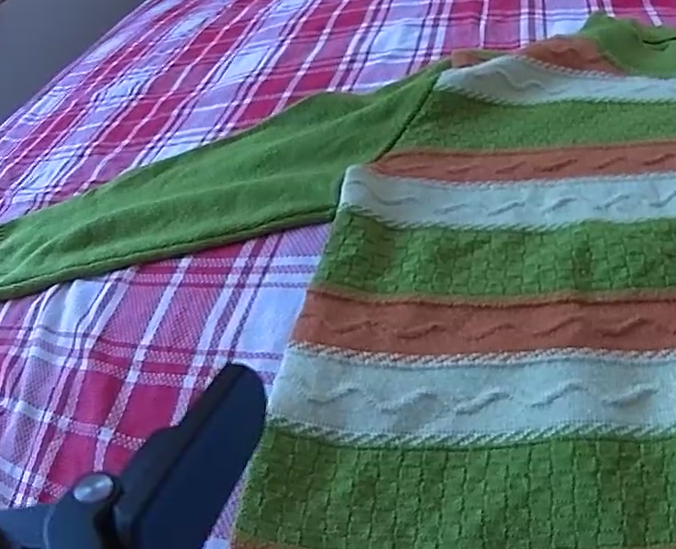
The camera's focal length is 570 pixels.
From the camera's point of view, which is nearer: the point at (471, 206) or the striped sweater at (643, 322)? striped sweater at (643, 322)
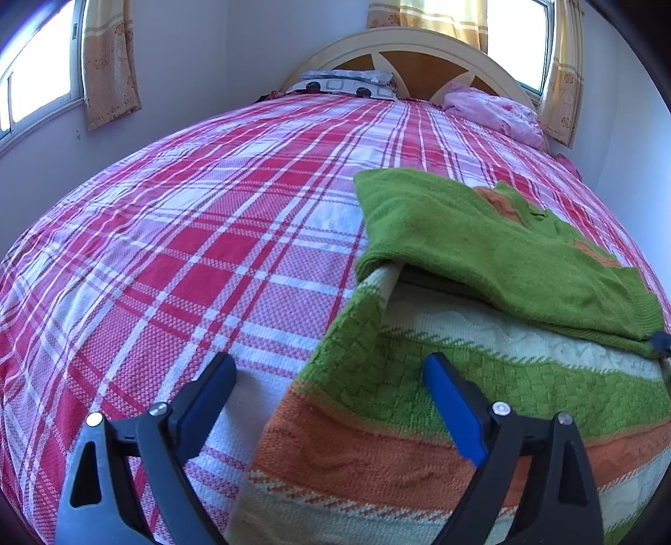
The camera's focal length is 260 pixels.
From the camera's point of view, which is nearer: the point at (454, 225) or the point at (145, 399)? point at (145, 399)
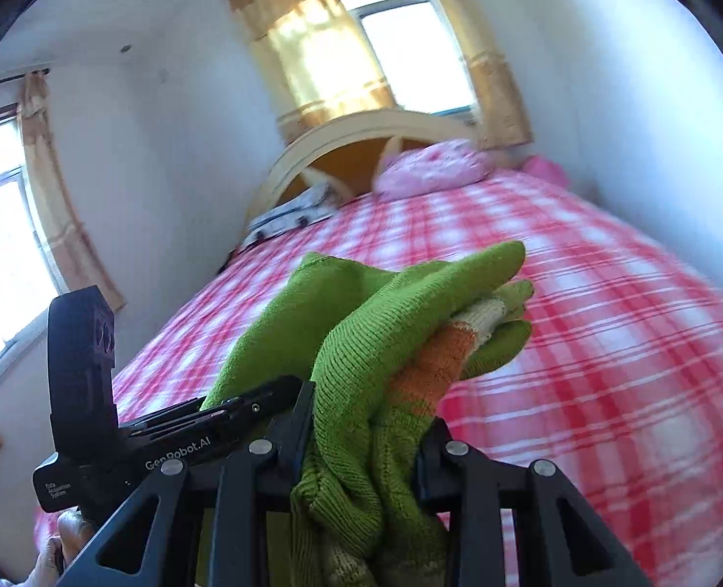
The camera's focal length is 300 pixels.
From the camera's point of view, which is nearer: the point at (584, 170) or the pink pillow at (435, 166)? pink pillow at (435, 166)
